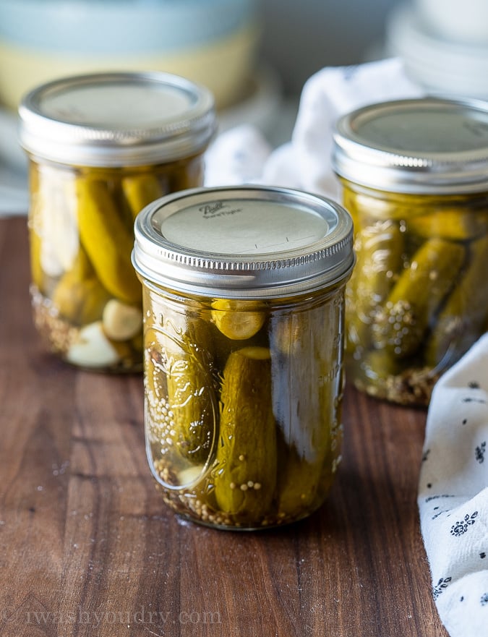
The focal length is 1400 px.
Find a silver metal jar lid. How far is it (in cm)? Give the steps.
Location: (243, 242)
Edge pixels: (137, 242), (351, 242)
Size in pixels = 351 − 137 = 214 px
Real size ≈ 8.8 cm
Depth = focal length × real size ÷ size in pixels = 1400 × 8.8 ÷ 214 = 57.6 cm
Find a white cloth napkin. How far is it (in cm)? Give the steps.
Location: (307, 129)
Edge pixels: (205, 184), (400, 69)
Size in pixels = √((400 − 205)² + (184 − 69)²) = 226 px
Real size ≈ 12.7 cm
Depth = focal length × real size ÷ size in pixels = 1400 × 12.7 ÷ 226 = 78.7 cm
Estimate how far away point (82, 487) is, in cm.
63.7
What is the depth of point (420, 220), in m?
0.651
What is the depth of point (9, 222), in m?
0.903
